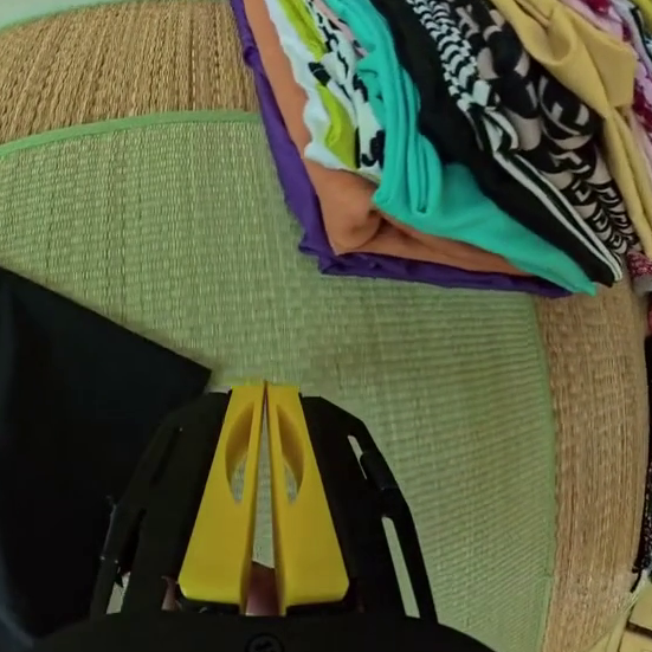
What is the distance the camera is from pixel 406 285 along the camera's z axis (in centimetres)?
27.6

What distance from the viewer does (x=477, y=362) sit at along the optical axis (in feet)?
0.93

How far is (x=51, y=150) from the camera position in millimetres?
203

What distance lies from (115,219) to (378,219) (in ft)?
0.61

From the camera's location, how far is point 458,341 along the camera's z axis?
0.28 m

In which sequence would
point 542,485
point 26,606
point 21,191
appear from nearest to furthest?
point 26,606 → point 21,191 → point 542,485

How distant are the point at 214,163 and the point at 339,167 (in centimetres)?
12.3

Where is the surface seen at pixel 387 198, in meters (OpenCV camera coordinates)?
(0.030, -0.060, 0.153)

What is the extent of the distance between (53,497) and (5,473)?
0.04 m

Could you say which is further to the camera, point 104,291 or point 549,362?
point 549,362

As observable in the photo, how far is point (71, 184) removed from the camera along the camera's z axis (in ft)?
0.67

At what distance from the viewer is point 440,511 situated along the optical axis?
0.24 metres

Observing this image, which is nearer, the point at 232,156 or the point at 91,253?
the point at 91,253

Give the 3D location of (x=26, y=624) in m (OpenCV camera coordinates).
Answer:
(-0.207, 0.203, 0.100)

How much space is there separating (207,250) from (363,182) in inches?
4.58

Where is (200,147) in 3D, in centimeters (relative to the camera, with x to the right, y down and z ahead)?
(-9.6, -15.3, 24.6)

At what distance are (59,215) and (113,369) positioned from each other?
13.4 centimetres

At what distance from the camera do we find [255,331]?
8.79 inches

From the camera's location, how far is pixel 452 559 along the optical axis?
232 millimetres

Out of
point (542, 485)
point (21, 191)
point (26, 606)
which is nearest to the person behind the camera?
point (26, 606)

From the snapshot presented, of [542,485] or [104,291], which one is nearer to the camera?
[104,291]

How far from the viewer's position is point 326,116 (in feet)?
0.58

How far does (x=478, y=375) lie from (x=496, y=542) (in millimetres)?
160
